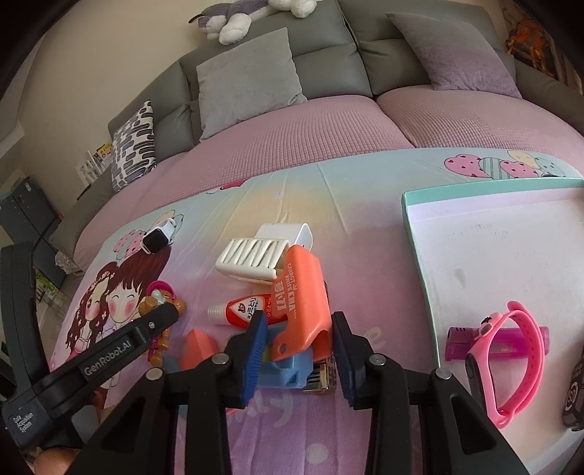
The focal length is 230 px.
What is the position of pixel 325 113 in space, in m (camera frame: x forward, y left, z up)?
(0.458, -0.071, 0.350)

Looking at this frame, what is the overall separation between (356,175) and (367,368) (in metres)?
0.217

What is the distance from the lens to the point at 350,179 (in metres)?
0.235

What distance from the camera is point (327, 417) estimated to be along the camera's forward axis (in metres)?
0.106

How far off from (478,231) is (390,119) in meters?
0.408

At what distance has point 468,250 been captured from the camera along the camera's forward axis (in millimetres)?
132

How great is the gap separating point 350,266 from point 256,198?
0.158 m

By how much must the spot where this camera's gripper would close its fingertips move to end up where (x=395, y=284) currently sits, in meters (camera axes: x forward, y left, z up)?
(0.015, -0.067, 0.018)

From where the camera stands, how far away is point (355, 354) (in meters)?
0.081

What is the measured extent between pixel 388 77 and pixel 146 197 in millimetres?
894

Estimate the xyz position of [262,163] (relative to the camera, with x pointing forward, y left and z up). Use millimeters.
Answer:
(372, 59, 167)

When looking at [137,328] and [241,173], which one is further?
[241,173]

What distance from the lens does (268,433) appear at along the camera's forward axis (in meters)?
0.108

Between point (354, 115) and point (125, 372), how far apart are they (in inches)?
23.11

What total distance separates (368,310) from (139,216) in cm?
58.1

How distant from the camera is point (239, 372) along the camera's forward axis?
72 millimetres

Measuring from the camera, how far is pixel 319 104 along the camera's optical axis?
53.9cm

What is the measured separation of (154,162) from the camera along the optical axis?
836 millimetres

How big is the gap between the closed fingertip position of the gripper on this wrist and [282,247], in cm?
4.7

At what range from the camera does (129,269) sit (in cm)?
27.8

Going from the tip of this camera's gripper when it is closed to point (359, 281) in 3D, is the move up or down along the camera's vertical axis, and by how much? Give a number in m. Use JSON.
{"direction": "up", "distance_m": 0.020}

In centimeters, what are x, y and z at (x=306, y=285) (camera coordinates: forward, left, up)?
(11.9, -0.6, -1.5)

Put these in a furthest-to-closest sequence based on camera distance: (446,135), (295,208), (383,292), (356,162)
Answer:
1. (446,135)
2. (356,162)
3. (295,208)
4. (383,292)

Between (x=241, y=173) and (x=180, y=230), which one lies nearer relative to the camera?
(x=180, y=230)

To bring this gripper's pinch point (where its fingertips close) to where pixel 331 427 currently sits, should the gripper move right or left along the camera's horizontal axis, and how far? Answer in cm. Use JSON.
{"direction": "right", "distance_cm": 1.9}

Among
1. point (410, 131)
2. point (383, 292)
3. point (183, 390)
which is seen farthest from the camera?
point (410, 131)

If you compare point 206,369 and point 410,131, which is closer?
point 206,369
